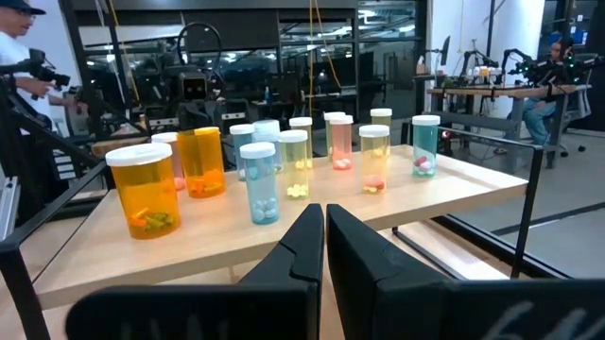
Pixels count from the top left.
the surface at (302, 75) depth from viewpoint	4.88 m
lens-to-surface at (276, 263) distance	0.06 m
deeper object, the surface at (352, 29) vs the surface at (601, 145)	the surface at (352, 29)
